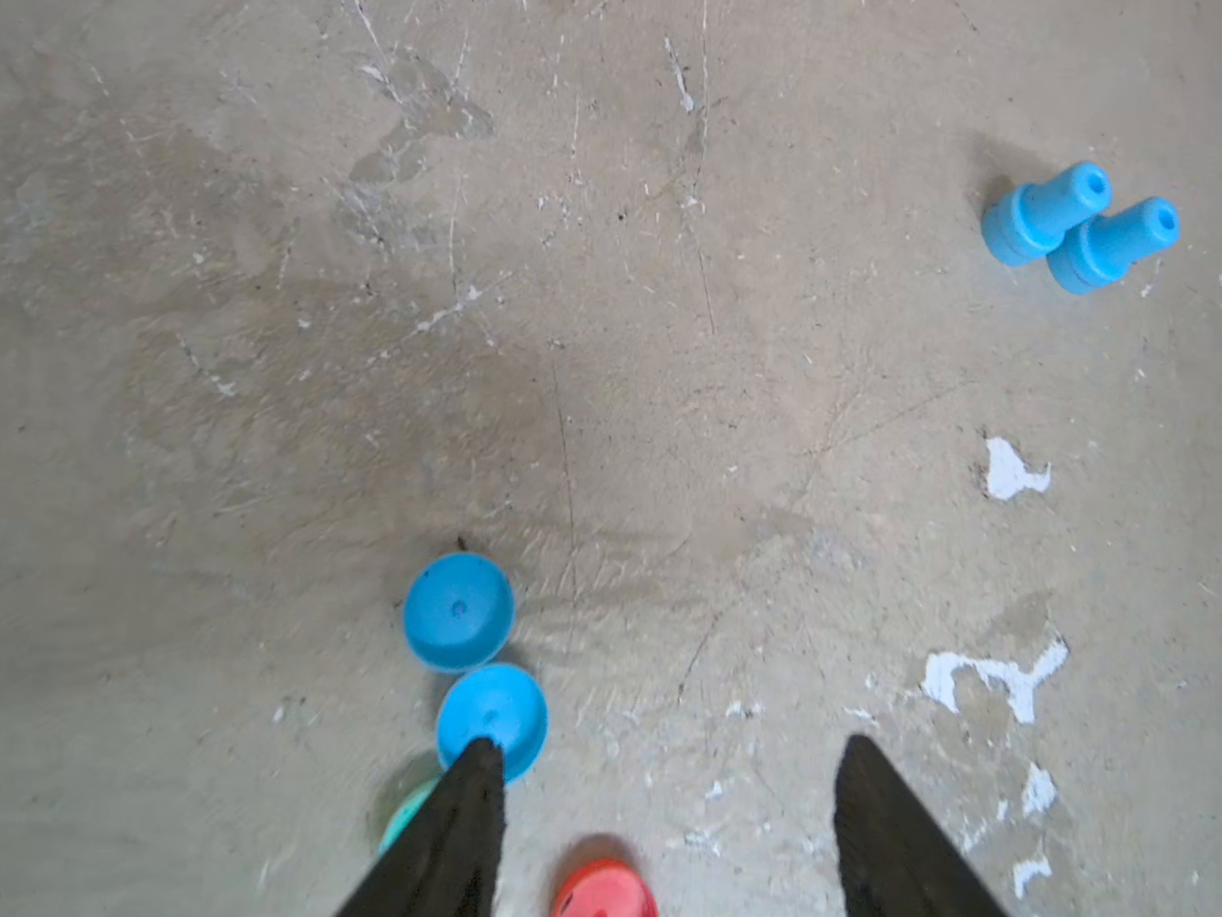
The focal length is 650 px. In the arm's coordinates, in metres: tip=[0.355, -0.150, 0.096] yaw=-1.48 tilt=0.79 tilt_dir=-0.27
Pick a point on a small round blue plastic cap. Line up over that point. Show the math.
Small round blue plastic cap: pixel (461, 599)
Where the gripper would land: (569, 693)
Gap right in the picture ≈ -0.028 m
Gap up in the picture ≈ 0.023 m
Picture right, in the arm's axes = (cos(yaw), sin(yaw)) = (cos(-1.48), sin(-1.48)) = (0.091, -0.996)
Picture up, in the arm's axes = (-sin(yaw), cos(yaw)) = (0.996, 0.091)
Move = gap right * picture right + gap up * picture up = -0.028 * (0.091, -0.996) + 0.023 * (0.996, 0.091) = (0.020, 0.030) m
Goal = tip + move = (0.355, -0.150) + (0.020, 0.030) = (0.375, -0.120) m
Distance to move = sqrt(0.020^2 + 0.030^2) = 0.036 m
Already lined up (within 0.02 m)? 0.036 >= 0.02, so no
